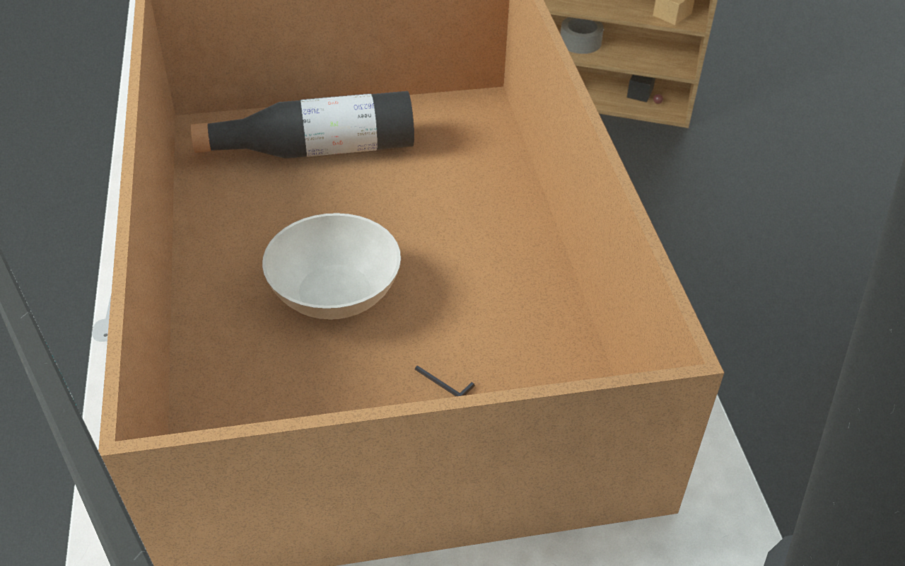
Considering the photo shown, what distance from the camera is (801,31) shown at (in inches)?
114.30

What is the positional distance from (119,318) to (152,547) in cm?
15.7

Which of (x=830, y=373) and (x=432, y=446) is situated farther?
(x=830, y=373)

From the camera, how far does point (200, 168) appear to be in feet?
3.498

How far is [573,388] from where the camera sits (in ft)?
2.128

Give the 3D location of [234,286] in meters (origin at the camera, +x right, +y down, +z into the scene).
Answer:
(-0.206, 0.003, 0.943)

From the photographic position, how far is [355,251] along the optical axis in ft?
3.142

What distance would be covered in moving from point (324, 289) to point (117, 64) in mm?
2031

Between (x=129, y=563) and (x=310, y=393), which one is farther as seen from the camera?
(x=310, y=393)

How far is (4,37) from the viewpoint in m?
2.798

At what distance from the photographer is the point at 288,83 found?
44.53 inches

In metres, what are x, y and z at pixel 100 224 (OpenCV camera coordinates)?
(-0.794, -0.131, 2.253)

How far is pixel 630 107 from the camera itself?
2598 millimetres

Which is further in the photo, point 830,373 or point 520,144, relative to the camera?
point 830,373

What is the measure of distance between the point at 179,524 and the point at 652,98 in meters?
2.182

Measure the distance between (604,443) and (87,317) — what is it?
1605 mm

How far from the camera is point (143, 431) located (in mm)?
710

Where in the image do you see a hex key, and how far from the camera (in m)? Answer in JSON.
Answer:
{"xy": [443, 384], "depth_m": 0.858}
